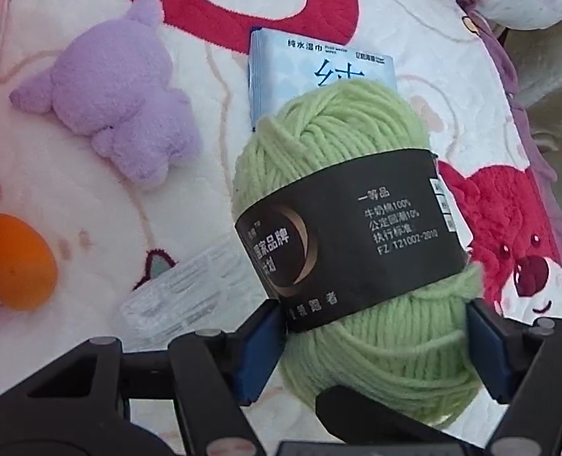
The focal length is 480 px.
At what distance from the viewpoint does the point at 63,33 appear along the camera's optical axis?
0.887 ft

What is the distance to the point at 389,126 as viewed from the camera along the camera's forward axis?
14.5 centimetres

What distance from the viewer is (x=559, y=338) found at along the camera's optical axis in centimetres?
9.1

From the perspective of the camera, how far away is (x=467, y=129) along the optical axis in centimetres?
40.8

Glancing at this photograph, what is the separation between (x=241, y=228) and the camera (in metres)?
0.15

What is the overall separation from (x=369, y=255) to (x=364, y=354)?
2.7cm

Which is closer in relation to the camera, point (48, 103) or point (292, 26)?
point (48, 103)

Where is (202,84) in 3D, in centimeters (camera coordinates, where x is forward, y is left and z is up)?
(30.8, 5.4, 9.4)

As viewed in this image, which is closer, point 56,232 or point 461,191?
point 56,232

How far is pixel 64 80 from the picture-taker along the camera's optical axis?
0.786 ft

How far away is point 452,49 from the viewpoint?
0.43 m

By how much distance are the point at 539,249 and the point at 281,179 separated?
35.3cm

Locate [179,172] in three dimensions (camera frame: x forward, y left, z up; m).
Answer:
(0.289, 0.062, 0.033)

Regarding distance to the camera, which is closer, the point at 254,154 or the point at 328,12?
the point at 254,154

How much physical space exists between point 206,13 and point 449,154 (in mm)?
230

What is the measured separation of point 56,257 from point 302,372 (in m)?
0.17

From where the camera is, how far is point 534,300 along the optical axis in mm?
388
